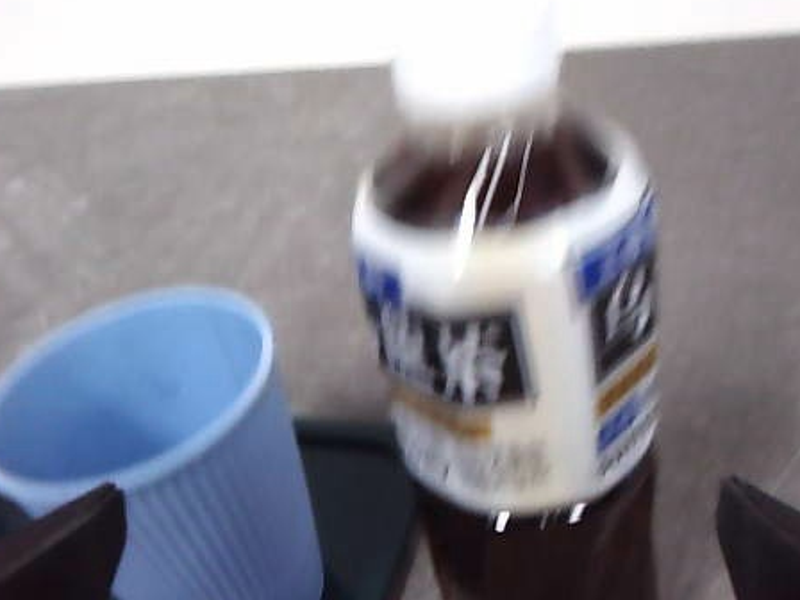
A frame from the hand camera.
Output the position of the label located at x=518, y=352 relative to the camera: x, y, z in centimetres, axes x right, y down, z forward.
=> (1.9, 0.7, 15.2)
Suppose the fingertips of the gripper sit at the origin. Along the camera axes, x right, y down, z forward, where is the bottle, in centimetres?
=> (1.4, -4.7, 2.0)
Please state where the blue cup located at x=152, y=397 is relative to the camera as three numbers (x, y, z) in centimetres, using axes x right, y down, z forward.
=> (-8.6, 2.7, 25.9)
